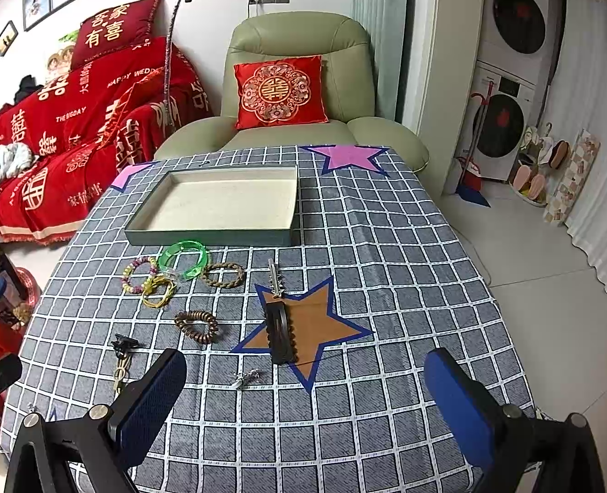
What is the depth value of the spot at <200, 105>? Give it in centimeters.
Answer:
153 centimeters
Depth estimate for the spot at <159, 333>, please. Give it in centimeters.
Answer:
31 centimeters
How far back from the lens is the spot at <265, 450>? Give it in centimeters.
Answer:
22 centimeters
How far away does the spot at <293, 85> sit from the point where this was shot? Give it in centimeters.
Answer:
112 centimeters
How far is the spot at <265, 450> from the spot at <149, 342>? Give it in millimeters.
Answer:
195 millimeters
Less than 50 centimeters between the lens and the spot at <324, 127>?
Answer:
no
